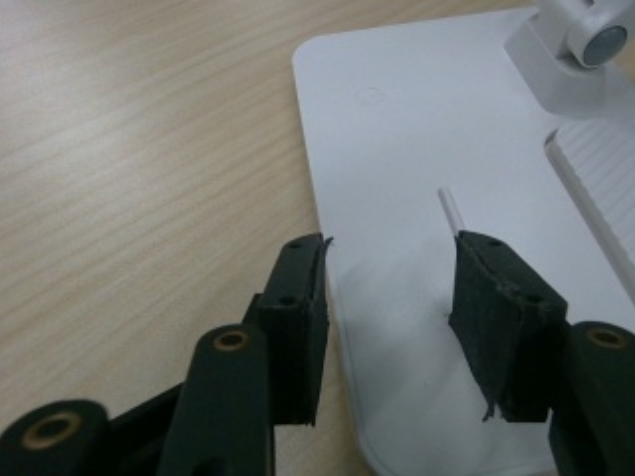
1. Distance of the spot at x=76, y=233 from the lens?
The range from the camera to the spot at x=76, y=233 is 15.1 cm.
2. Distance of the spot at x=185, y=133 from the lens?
The range from the camera to the spot at x=185, y=133 is 17.5 cm.
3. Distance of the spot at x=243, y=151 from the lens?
The range from the camera to the spot at x=243, y=151 is 16.7 cm.
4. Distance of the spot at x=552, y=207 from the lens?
The range from the camera to the spot at x=552, y=207 is 12.8 cm.
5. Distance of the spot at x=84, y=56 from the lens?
The range from the camera to the spot at x=84, y=56 is 20.7 cm.
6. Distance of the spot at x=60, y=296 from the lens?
The range from the camera to the spot at x=60, y=296 is 13.8 cm.
